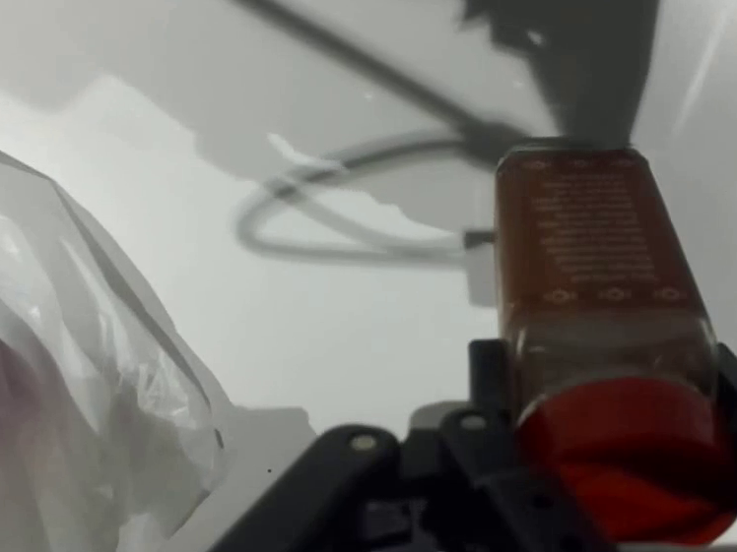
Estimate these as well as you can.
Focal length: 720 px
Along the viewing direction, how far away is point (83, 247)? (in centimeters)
Roughly 25.1 centimeters.
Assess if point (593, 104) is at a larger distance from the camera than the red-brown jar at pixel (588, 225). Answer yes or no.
Yes.
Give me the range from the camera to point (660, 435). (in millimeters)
Roughly 120 millimeters.
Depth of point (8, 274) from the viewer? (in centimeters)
Roughly 25.2 centimeters.
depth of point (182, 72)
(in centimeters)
Roughly 21.3 centimeters.
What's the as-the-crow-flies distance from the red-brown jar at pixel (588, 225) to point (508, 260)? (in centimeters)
Roughly 2.0 centimeters.
